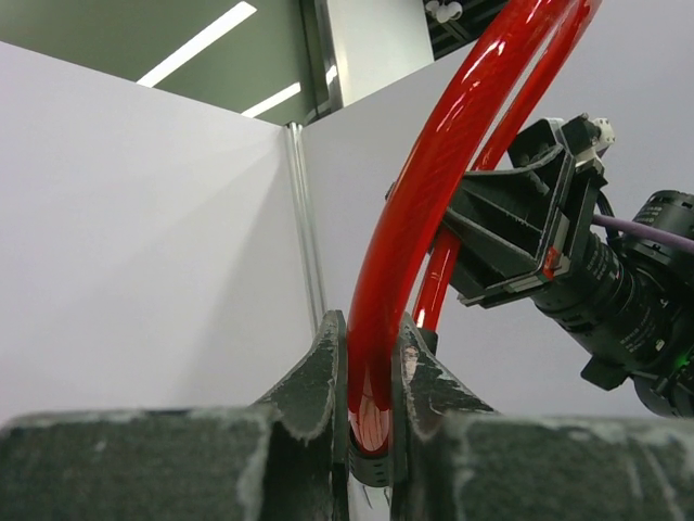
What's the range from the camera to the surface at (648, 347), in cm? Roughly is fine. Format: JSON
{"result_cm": 29}
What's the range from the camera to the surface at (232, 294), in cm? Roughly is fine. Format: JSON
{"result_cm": 85}
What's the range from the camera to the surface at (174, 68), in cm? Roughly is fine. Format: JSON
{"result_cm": 120}
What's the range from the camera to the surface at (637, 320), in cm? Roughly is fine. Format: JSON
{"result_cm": 28}
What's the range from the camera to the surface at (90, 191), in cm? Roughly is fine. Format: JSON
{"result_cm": 69}
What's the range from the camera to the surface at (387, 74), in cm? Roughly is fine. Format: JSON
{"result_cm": 172}
